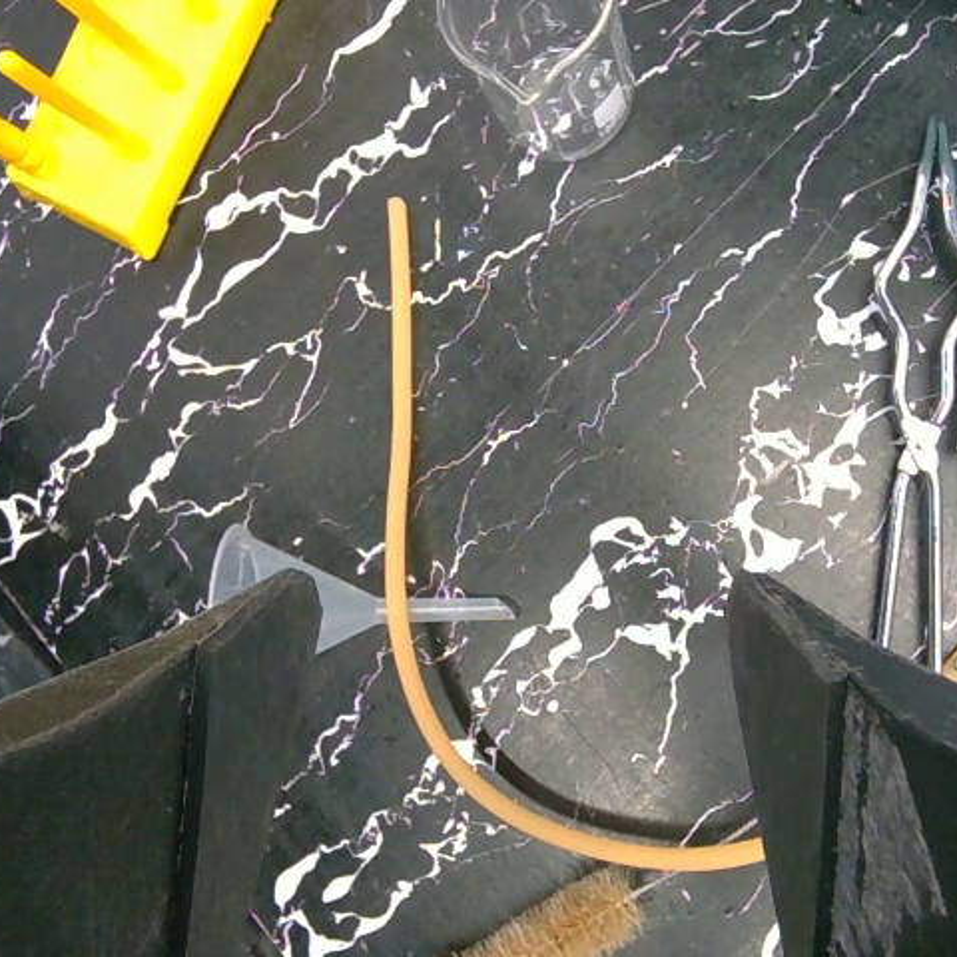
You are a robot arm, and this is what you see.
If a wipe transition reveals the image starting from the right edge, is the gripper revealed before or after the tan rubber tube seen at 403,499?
before
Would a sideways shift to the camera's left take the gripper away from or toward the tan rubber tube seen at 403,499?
toward
